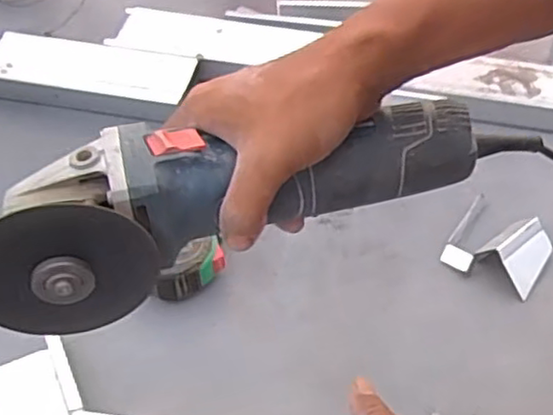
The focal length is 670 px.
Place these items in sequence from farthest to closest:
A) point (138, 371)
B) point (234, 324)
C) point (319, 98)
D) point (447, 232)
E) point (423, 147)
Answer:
1. point (447, 232)
2. point (234, 324)
3. point (138, 371)
4. point (423, 147)
5. point (319, 98)

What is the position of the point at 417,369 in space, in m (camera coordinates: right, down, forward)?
(0.110, 0.126, 0.516)

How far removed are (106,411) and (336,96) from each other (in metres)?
0.272

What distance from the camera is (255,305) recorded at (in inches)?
22.11

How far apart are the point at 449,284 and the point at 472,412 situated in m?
0.120

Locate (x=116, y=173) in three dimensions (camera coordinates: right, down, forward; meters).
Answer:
(-0.082, -0.017, 0.350)

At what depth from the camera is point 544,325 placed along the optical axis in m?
0.543

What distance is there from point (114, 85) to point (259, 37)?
17.4 cm

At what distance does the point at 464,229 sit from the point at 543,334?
4.81 inches

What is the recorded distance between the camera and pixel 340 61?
1.126 ft

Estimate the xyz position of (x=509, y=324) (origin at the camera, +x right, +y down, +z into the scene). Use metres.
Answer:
(0.194, 0.097, 0.547)

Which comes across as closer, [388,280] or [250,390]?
[250,390]

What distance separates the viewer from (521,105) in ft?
2.334

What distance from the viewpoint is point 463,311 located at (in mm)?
560

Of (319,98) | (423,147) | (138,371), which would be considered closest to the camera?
(319,98)

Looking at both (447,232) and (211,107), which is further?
(447,232)

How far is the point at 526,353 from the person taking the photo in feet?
1.718

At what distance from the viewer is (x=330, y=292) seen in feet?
1.893

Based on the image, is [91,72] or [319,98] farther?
[91,72]

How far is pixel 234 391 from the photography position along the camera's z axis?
0.492 meters

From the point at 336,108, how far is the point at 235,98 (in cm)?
5.5

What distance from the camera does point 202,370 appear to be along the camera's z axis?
19.82 inches

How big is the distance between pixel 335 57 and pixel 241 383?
26.5 centimetres
